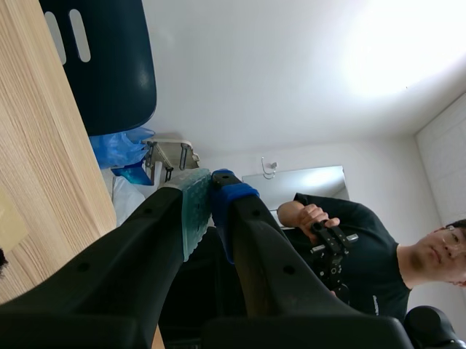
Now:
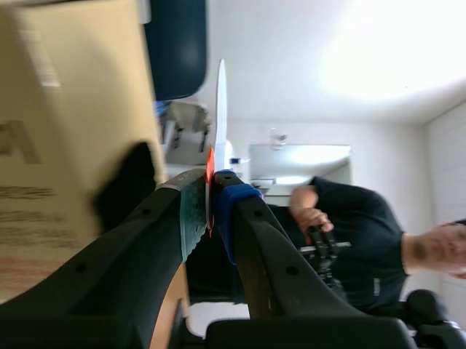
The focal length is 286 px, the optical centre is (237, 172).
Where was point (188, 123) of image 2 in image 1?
[176, 161]
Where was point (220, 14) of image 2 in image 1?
[186, 52]
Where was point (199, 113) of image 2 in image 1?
[185, 149]
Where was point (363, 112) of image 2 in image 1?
[349, 130]
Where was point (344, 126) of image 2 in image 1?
[334, 146]
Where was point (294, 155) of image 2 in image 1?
[288, 181]
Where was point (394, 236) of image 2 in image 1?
[387, 248]
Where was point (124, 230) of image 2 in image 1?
on the gripper
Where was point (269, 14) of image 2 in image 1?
[233, 46]
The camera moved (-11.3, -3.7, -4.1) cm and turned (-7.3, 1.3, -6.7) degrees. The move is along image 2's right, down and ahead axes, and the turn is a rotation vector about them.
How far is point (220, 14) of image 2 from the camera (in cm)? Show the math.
Same point in image 1: (186, 52)
Lens distortion: small
Without the rotation = (186, 52) rotated by (7.3, -1.3, 6.7) degrees = (193, 0)
Parallax in x = 193 − 220 = -27 px
Pixels from centre = 193 − 237 = -44 px
Depth = (focal length × move right − pixels from centre × move ahead) ÷ parallax = (286 × (-11.3) − (-44) × (-4.1)) ÷ (-27) = (-3231.8 − 180.4) ÷ (-27) = -3412.2 ÷ (-27) = 126.4 cm
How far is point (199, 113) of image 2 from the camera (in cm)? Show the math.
Same point in image 1: (185, 149)
Lens distortion: small
Without the rotation = (185, 149) rotated by (7.3, -1.3, 6.7) degrees = (182, 105)
Parallax in x = 182 − 199 = -17 px
Pixels from centre = 182 − 237 = -55 px
Depth = (focal length × move right − pixels from centre × move ahead) ÷ parallax = (286 × (-11.3) − (-55) × (-4.1)) ÷ (-17) = (-3231.8 − 225.5) ÷ (-17) = -3457.3 ÷ (-17) = 203.4 cm
